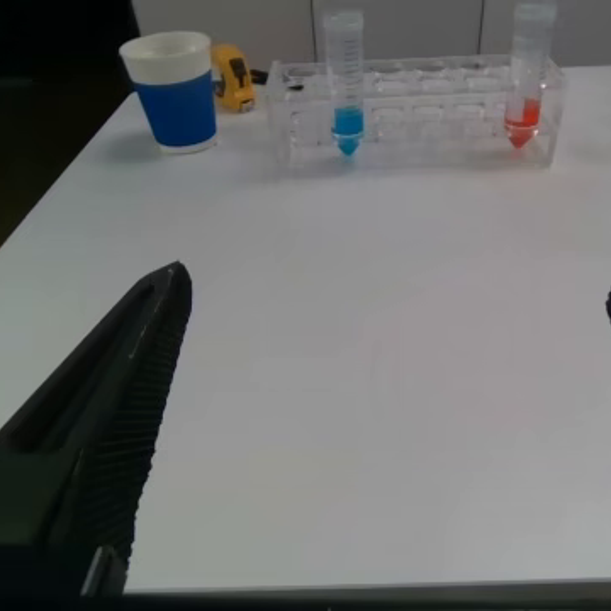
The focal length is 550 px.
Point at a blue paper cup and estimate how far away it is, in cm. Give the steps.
Location: (167, 58)
Edge pixels: (163, 32), (172, 151)
Span in the image = sqrt((172 - 163)^2 + (151 - 32)^2) = 119 px
Actual span ≈ 10.6 cm
Depth = focal length * actual span / span in the image = 550 * 10.6 / 119 = 49.0 cm
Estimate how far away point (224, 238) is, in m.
0.406
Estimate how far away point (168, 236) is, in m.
0.412
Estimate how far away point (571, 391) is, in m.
0.284
